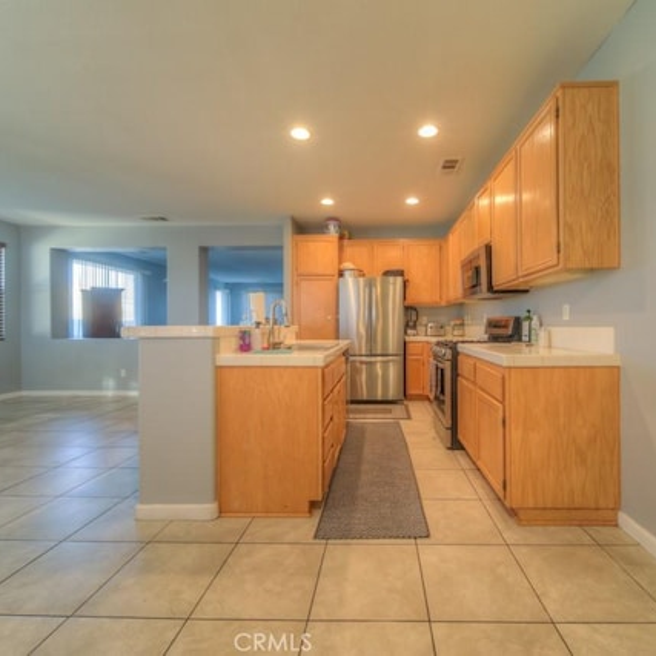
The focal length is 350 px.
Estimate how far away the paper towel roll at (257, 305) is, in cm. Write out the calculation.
Opposite edges: (257, 291), (258, 323)
Actual size ≈ 22.6 cm
Size in the image = √((258 − 257)² + (323 − 291)²) = 32 px
Depth = focal length × actual size ÷ size in the image = 350 × 22.6 ÷ 32 = 247.2 cm
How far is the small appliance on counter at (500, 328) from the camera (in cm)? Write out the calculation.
Opposite edges: (484, 328), (520, 328)
Actual size ≈ 33.1 cm
Size in the image = 520 − 484 = 36 px
Depth = focal length × actual size ÷ size in the image = 350 × 33.1 ÷ 36 = 321.8 cm
